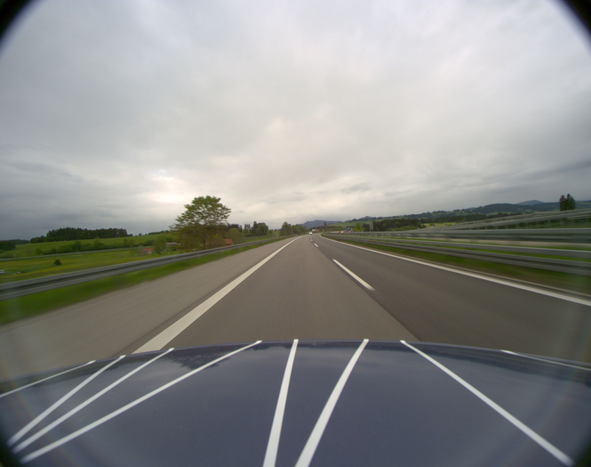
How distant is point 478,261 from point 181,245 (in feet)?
90.8

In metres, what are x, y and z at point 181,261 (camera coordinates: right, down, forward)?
(-5.39, 1.19, 9.73)

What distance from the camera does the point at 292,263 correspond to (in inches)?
455

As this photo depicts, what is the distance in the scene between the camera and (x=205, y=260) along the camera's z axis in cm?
1252

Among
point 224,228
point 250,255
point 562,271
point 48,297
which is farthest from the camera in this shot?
point 224,228

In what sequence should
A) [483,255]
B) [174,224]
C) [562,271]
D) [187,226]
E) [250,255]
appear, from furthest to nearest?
[174,224] > [187,226] > [250,255] > [483,255] > [562,271]

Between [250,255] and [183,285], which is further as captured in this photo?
[250,255]

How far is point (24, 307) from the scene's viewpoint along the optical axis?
4561mm

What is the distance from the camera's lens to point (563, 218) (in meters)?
47.3

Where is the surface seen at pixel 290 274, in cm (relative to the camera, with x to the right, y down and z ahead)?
(-24, 157, 849)

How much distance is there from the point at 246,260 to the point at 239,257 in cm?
223

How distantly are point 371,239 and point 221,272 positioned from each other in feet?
54.0

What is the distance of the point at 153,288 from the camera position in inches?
269

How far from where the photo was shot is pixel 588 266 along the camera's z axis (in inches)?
216

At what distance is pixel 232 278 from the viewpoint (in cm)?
790

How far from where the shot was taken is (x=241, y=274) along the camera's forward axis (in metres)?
8.63

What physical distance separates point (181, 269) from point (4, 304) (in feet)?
19.1

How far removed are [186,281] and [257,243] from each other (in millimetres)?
18842

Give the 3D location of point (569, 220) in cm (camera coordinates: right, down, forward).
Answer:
(5474, -315, 4161)

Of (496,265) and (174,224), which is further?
(174,224)

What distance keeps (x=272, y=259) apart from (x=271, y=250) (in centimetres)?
765

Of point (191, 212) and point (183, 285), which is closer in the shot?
point (183, 285)

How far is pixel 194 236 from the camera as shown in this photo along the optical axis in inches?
1165
